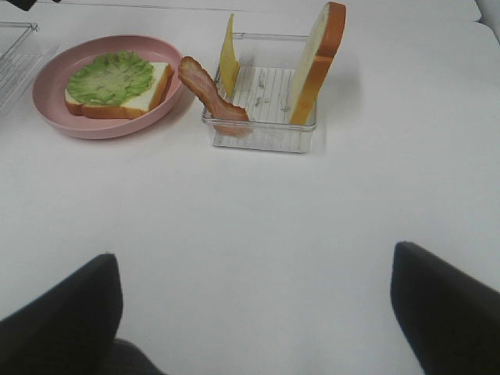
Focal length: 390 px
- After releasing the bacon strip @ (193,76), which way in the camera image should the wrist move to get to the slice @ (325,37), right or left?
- right
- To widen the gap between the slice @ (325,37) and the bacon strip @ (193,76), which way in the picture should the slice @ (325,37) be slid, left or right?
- right
